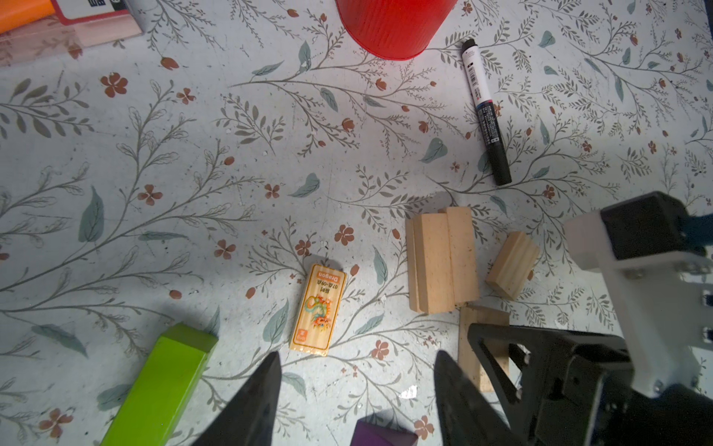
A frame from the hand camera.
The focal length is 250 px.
With pixel x growing to the right, is the x of the labelled tan block at column 518, row 254 minus the x of the lime-green block at column 147, row 419 negative or positive?
Positive.

If a sheet slid horizontally across the camera's lens and covered the black marker pen at column 469, row 51 before the lime-green block at column 147, row 419, which side did it come in from, left or right?
Right.

Measuring the labelled tan block at column 518, row 254's sideways offset from the gripper along the camera's right-to-left axis, is it positive or negative?
Negative.

